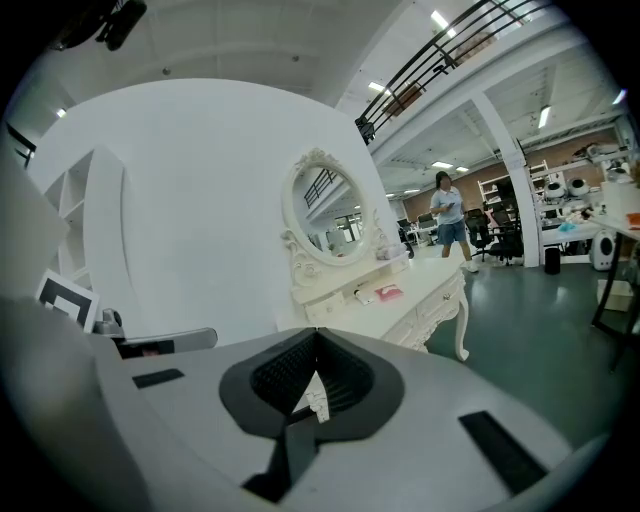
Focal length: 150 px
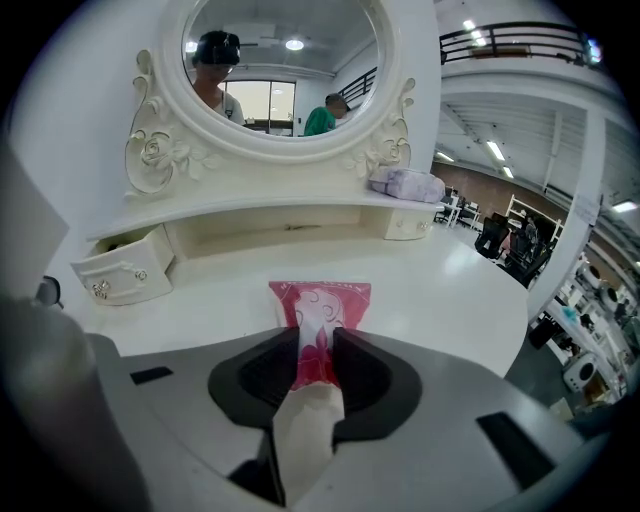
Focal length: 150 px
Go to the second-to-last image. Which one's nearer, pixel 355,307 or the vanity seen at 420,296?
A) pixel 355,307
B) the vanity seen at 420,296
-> B
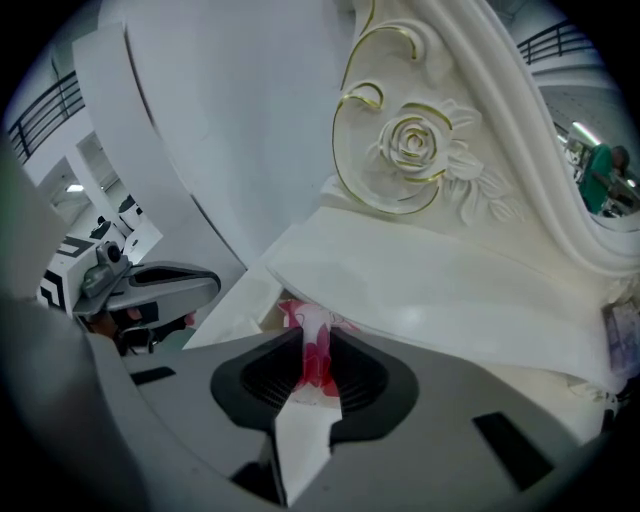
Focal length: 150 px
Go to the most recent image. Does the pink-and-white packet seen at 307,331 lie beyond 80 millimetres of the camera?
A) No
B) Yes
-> B
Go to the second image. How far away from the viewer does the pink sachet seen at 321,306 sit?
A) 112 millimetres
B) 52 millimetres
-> A
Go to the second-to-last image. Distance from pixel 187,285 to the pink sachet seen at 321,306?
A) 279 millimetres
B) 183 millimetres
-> B
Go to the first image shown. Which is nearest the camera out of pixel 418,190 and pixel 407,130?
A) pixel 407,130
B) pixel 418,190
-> A
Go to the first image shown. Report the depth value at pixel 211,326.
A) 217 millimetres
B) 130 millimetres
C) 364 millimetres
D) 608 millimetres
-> D
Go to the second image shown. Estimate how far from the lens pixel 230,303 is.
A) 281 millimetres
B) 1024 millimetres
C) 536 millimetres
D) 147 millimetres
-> D
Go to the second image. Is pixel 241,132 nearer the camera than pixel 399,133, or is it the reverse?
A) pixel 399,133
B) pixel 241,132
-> B
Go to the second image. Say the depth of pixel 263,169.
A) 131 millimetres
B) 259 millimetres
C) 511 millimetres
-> B
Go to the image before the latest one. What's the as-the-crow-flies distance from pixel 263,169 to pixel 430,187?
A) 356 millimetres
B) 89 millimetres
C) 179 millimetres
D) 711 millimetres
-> A
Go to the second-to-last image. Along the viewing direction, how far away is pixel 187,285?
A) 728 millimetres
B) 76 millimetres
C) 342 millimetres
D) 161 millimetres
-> D
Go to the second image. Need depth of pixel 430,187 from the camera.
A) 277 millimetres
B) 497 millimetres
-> A
